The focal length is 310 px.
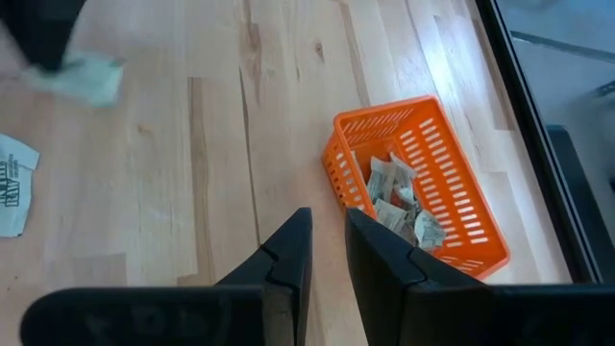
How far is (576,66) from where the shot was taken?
7.361ft

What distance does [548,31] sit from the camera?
7.424ft

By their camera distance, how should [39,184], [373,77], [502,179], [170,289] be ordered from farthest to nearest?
[502,179] → [373,77] → [39,184] → [170,289]

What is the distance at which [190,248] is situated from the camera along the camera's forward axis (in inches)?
8.61

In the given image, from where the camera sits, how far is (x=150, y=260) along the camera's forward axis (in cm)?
20.7

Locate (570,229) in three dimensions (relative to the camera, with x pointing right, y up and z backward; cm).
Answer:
(30.7, -6.7, -35.9)

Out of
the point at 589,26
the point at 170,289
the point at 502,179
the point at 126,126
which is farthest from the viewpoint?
the point at 589,26

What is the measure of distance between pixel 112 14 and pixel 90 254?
18.5 cm

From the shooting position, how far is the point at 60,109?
0.702 feet

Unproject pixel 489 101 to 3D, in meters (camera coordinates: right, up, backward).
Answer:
(0.235, 0.089, -0.396)

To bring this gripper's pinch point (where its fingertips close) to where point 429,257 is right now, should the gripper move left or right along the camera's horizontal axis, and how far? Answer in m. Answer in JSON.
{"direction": "right", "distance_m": 0.018}

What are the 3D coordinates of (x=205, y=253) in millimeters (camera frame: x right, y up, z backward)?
(-71, -58, -221)

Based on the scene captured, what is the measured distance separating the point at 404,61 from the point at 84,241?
345mm

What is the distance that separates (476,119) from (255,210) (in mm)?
293

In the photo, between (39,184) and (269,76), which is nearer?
(39,184)

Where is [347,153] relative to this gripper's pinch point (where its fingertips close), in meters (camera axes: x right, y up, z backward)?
(0.020, 0.032, -0.116)

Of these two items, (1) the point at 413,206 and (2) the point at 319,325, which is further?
(1) the point at 413,206

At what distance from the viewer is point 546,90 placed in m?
2.01

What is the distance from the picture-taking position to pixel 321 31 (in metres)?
0.33

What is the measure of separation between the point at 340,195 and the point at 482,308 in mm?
223

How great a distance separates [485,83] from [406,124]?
0.620ft

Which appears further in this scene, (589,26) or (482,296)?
(589,26)

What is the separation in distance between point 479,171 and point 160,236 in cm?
32.8

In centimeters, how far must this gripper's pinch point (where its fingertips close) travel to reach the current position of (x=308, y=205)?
15.3

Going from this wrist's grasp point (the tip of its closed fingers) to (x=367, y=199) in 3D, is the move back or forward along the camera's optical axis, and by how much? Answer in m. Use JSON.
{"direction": "forward", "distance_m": 0.113}

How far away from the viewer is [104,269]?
0.645 ft

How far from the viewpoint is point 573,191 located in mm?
1781
